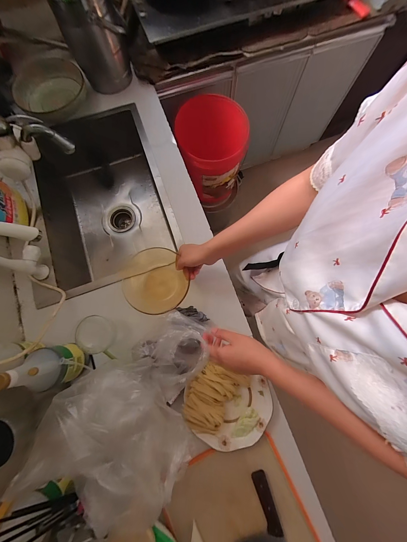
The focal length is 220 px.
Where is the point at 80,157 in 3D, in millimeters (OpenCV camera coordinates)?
(-464, -430, 821)

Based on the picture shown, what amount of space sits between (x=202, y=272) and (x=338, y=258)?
1.266ft

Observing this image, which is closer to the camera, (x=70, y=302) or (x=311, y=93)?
(x=70, y=302)

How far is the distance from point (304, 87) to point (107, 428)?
1421 millimetres

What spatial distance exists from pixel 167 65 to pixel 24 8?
54.2 centimetres

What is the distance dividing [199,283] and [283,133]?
1.16 m

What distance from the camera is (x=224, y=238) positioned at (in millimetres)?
435

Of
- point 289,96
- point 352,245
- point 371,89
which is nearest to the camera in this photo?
point 352,245

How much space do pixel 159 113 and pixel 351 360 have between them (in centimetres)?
104.0

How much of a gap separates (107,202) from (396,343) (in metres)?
0.91

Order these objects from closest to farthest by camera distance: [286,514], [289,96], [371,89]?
[286,514]
[289,96]
[371,89]

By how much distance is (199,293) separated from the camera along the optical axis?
23.21 inches

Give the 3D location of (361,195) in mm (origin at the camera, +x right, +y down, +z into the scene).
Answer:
(150, -71, 205)

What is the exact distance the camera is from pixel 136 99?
81.1cm

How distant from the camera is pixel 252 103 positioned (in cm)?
101.0

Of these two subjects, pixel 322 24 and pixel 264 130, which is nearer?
pixel 322 24

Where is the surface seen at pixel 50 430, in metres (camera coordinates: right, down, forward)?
(-0.257, 0.269, 0.366)

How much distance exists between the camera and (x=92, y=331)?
453mm

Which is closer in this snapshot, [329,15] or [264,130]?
[329,15]

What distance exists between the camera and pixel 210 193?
1.02m

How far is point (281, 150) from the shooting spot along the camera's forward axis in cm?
135.4

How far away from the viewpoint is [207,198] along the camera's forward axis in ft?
3.43

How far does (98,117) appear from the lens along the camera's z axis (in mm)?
724
